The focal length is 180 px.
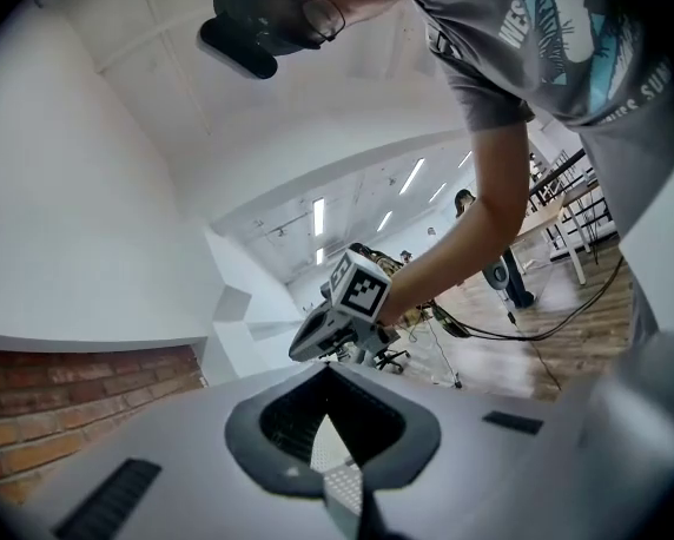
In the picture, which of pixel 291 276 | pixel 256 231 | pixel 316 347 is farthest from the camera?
pixel 291 276

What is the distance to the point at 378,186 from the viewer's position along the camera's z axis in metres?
3.756

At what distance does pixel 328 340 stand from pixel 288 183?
4.176 ft

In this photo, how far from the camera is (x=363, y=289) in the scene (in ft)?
0.783

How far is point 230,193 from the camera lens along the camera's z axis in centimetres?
115.4

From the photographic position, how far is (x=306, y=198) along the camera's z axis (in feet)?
9.900

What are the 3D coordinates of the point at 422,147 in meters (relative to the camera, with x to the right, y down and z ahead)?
(0.949, -1.354, 1.680)

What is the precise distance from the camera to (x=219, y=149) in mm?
1256

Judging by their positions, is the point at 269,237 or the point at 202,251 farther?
the point at 269,237

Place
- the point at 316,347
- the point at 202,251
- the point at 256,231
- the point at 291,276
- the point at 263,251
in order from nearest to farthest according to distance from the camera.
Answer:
the point at 316,347 < the point at 202,251 < the point at 256,231 < the point at 263,251 < the point at 291,276

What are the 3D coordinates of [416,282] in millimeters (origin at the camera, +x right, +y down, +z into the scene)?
(119, 18, 256)

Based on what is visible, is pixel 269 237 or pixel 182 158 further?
pixel 269 237

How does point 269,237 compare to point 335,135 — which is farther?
point 269,237

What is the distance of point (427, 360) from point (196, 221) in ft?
9.343

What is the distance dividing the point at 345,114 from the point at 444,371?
288.7 cm

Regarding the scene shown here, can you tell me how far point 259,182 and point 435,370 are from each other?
2.559 metres

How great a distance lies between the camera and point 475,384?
1.159 metres

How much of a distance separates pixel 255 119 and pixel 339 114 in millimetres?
838

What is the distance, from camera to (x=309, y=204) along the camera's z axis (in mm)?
3179

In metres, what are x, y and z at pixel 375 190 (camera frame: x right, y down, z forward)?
(0.860, -1.781, 3.798)

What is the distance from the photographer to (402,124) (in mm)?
1533

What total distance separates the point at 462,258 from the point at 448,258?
0.069 feet

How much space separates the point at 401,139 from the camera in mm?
1454
